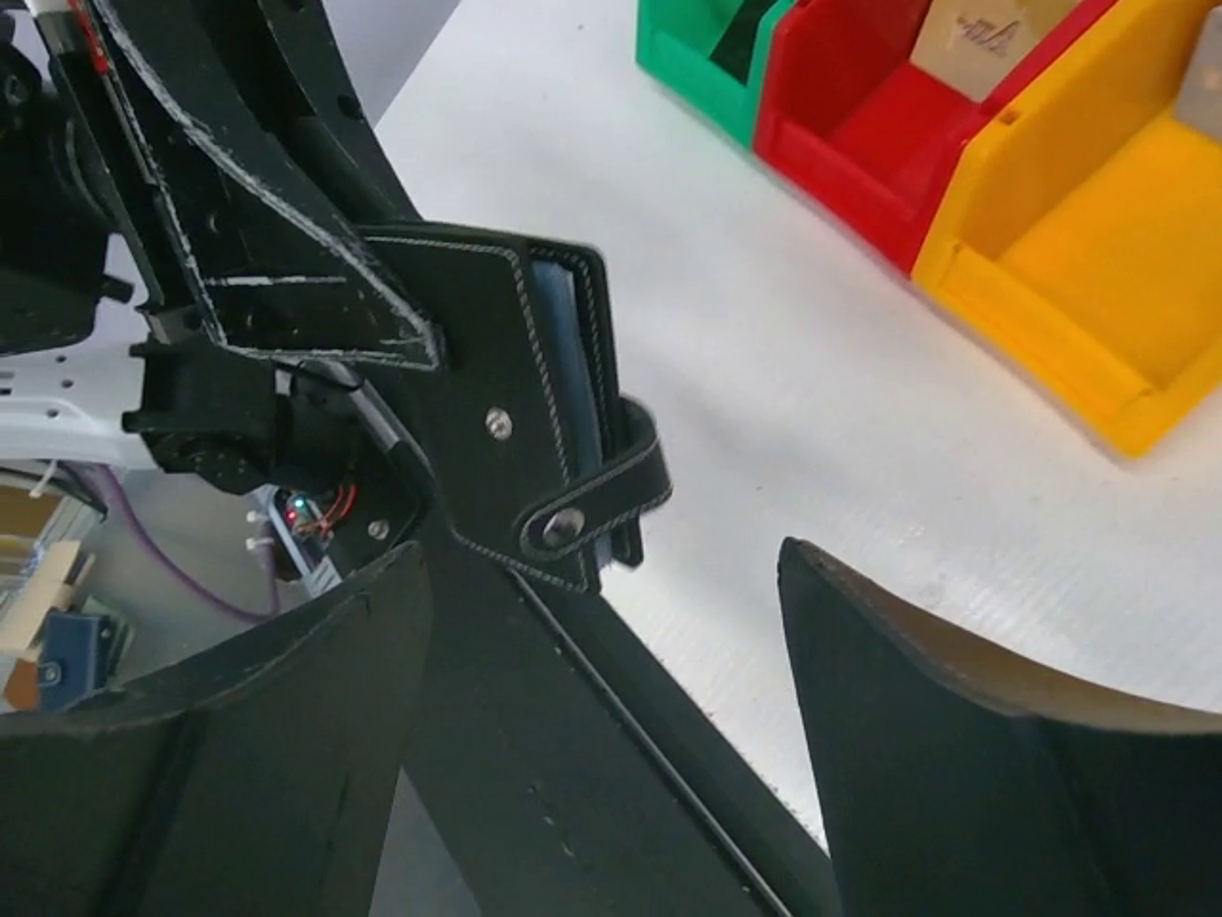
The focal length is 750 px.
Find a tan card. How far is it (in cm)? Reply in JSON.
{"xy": [974, 39], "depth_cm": 35.3}
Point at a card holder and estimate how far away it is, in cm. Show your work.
Pixel: (548, 467)
Endpoints: (479, 230), (583, 591)
Apparent size = √((583 - 479)² + (591 - 230)²) = 376 px
True size ≈ 10.0 cm
Distance = focal length × true size / apparent size = 750 × 10.0 / 376 = 19.9 cm
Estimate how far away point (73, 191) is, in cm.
23.0
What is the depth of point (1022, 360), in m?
0.30
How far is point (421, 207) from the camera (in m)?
0.59
